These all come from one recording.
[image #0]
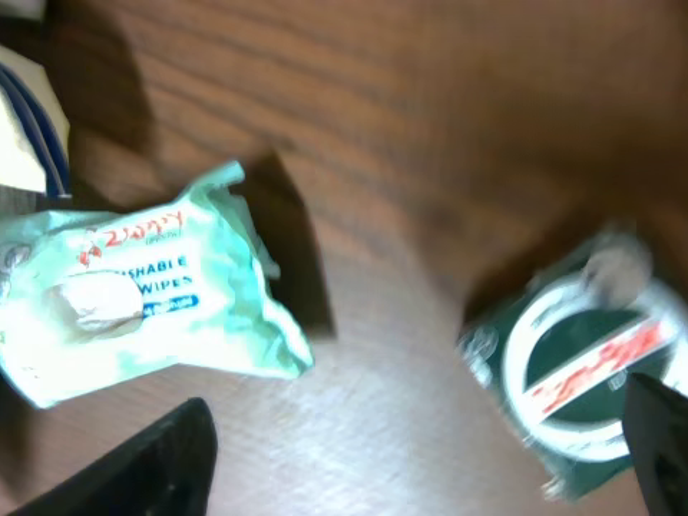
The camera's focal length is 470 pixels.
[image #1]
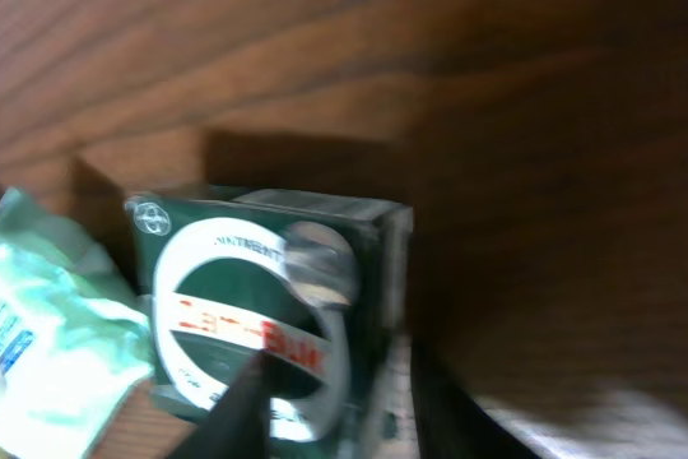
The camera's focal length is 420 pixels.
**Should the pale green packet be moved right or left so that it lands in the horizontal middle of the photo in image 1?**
Right.

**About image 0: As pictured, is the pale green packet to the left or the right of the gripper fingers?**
Left.

